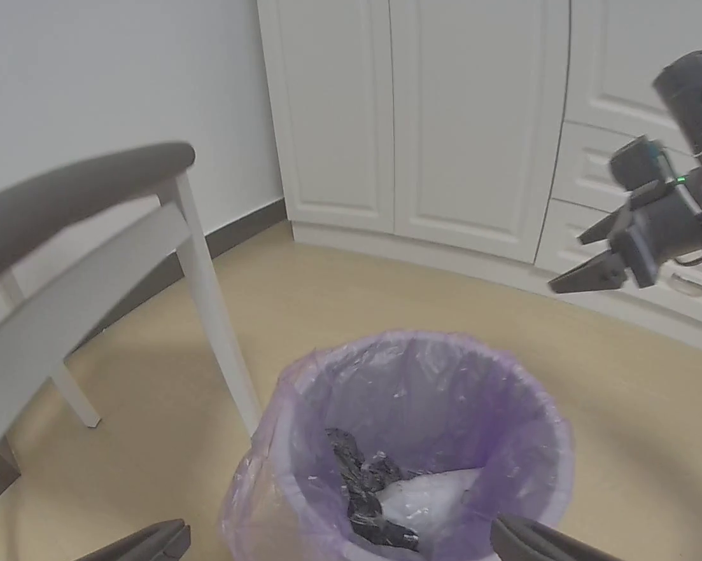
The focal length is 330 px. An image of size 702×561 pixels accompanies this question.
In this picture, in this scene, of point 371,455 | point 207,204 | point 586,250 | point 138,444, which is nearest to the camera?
point 371,455

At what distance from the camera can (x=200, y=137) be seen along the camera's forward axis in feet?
3.322

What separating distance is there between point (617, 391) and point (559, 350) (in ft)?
0.505

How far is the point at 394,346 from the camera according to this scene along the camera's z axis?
0.312m

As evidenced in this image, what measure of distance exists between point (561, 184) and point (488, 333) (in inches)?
15.44

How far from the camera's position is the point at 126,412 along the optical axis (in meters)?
0.531

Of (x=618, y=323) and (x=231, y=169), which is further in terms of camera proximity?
(x=231, y=169)

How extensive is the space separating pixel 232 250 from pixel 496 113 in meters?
0.952

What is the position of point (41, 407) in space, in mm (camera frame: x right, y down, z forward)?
(-721, 251, 536)

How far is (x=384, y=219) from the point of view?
0.994 metres

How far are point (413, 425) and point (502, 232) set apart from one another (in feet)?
2.170

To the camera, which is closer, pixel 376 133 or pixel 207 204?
pixel 376 133

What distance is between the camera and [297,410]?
24.2 centimetres

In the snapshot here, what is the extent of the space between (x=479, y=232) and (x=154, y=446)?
0.889 meters

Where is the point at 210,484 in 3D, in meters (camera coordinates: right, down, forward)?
(-0.213, 0.298, 0.405)

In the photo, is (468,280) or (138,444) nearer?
(138,444)

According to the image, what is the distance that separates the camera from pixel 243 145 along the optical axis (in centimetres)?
118.0

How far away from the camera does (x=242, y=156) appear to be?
3.890 ft

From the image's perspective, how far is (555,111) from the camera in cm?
64.7

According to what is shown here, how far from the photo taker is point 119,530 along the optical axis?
1.060 feet

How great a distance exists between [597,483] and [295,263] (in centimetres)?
95.7

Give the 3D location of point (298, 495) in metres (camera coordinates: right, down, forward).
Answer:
(-0.033, 0.135, 0.179)

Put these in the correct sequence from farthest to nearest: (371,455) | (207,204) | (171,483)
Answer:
(207,204)
(171,483)
(371,455)
